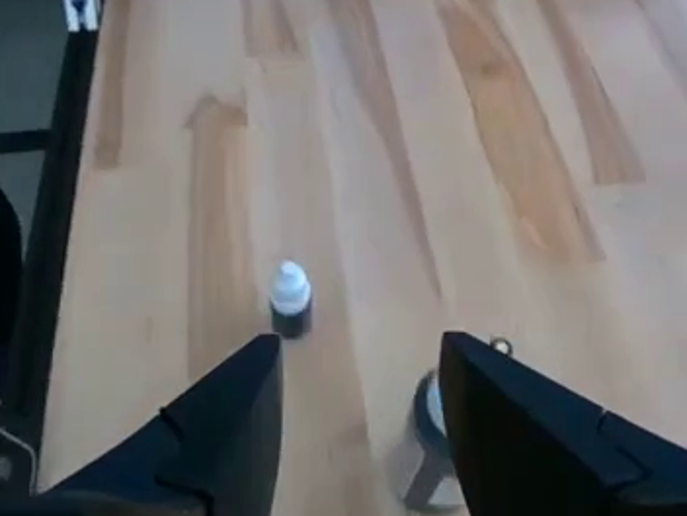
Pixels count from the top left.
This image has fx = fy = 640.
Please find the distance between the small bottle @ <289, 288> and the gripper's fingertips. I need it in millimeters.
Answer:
159 millimeters
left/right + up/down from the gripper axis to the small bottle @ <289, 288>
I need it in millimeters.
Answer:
left by 22 millimeters / down by 49 millimeters
